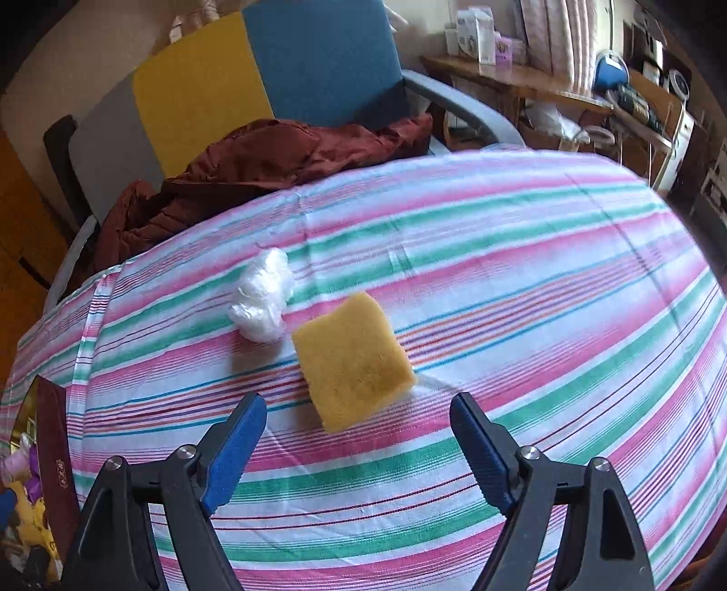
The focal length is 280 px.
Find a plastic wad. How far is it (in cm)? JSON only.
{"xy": [264, 303], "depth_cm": 18.2}
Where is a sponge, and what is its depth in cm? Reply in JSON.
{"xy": [352, 359], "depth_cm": 14.6}
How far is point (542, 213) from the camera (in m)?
0.22
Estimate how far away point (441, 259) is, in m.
0.21
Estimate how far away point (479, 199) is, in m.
0.24
